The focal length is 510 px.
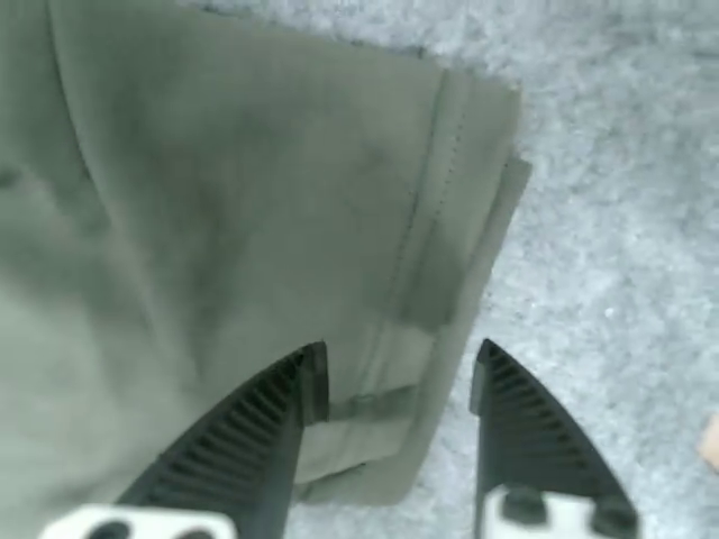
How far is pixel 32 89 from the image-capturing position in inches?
4.44

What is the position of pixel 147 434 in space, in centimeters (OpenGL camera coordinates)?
(-6.0, -4.7, -14.7)

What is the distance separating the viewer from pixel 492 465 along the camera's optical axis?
8.8 centimetres

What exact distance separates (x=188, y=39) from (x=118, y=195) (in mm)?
40

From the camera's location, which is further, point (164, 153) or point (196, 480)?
point (164, 153)

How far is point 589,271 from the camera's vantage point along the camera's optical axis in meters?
0.139

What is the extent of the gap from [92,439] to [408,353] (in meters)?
0.094

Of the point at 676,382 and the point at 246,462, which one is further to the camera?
the point at 676,382

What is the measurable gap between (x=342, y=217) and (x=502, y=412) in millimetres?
62

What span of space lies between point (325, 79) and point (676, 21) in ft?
0.270

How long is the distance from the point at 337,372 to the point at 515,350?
0.053 metres

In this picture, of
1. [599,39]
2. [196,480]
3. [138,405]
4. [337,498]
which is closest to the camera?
[196,480]

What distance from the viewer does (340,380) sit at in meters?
0.145

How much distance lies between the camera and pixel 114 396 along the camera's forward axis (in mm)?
142

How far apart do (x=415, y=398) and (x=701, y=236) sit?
8.9 cm

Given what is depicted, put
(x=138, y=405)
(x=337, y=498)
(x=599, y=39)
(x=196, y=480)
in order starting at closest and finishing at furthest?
(x=196, y=480)
(x=599, y=39)
(x=138, y=405)
(x=337, y=498)

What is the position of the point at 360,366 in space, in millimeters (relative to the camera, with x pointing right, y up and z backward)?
(1, -27, -144)

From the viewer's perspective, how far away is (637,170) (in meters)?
0.128

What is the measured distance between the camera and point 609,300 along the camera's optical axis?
0.142m

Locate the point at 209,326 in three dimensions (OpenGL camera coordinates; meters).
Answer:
(-0.040, -0.015, -0.138)

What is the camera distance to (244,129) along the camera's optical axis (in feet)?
0.397

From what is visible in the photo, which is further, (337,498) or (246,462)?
(337,498)

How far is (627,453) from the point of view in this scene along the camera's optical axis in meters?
0.163
